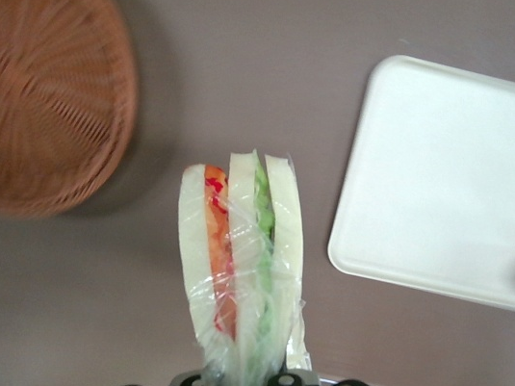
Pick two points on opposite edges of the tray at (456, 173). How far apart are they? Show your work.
Physical span: about 27.6 cm
Edge pixels: (463, 299), (512, 83)
Span in pixels = sqrt((512 - 463)^2 + (299 - 83)^2) = 221 px
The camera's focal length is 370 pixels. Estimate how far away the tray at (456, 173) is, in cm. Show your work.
Depth = focal length * physical span / span in pixels = 370 * 27.6 / 221 = 46.2 cm
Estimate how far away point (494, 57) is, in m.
0.420
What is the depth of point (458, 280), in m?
0.497
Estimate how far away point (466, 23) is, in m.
0.411
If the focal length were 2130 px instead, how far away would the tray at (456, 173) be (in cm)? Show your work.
Depth = focal length * physical span / span in pixels = 2130 * 27.6 / 221 = 266.0 cm
